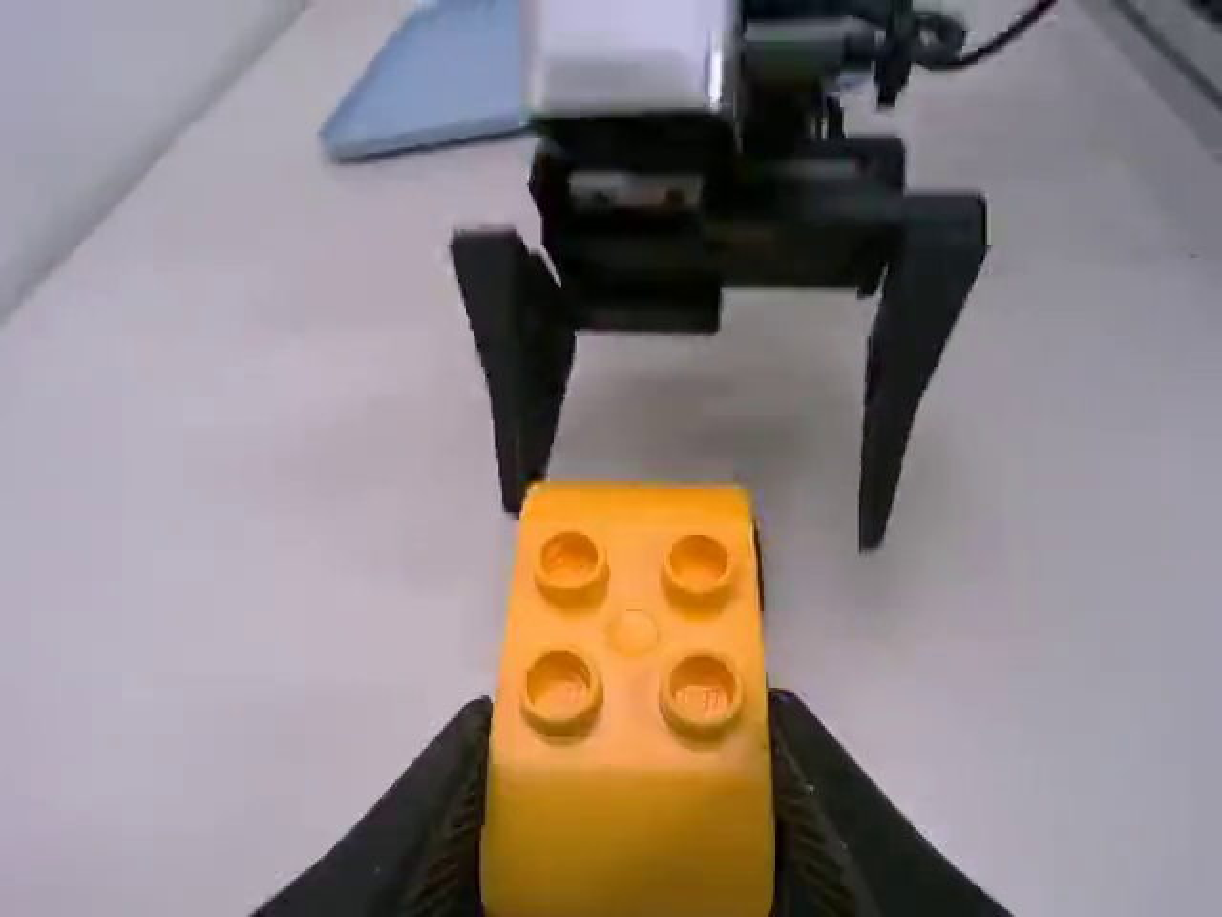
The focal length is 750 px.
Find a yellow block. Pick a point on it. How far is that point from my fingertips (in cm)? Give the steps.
Where the fingertips would meet: at (631, 736), depth ≈ 9.5 cm
Yellow block: at (631, 765), depth ≈ 8.2 cm
Forward = object depth − fingertip depth = 8.2 − 9.5 = -1.3 cm
Right of the fingertips ≈ 0.0 cm
Down from the fingertips ≈ -0.1 cm
Distance = √(forward² + right² + down²) = √((-1.3)² + 0.0² + (-0.1)²) = 1.3 cm
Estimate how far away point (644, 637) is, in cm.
9.1
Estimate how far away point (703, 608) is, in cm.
9.2
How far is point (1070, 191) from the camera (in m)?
0.344
